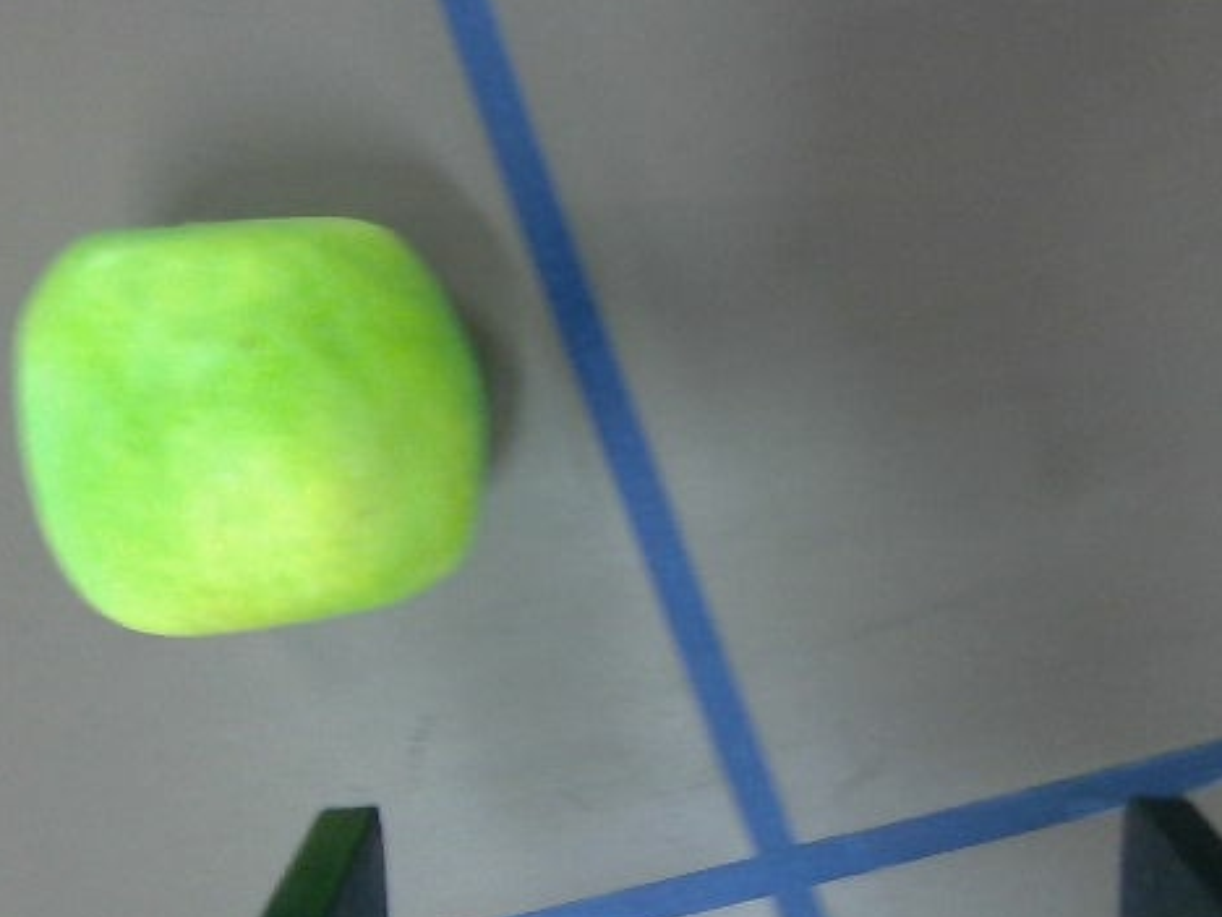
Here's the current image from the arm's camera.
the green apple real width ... 7.7 centimeters
